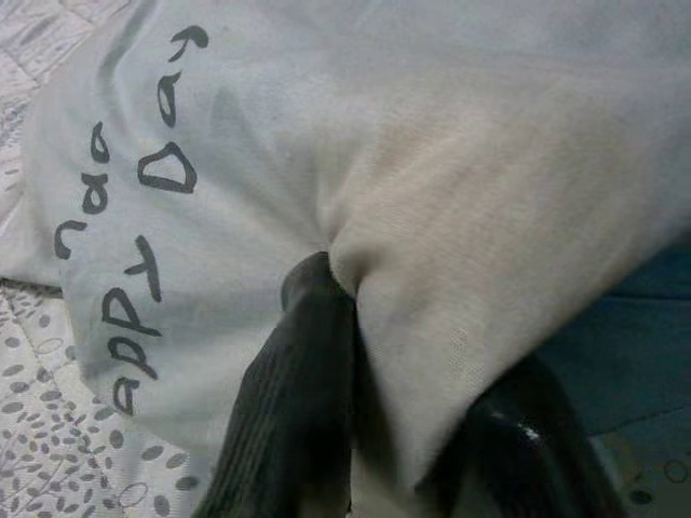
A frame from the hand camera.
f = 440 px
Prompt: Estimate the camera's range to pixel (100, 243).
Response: 145 millimeters

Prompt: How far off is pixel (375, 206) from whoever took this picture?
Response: 68 millimeters

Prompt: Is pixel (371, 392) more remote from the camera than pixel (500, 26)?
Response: no

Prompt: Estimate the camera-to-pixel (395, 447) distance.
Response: 66 millimeters

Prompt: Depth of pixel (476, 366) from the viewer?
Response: 56 millimeters

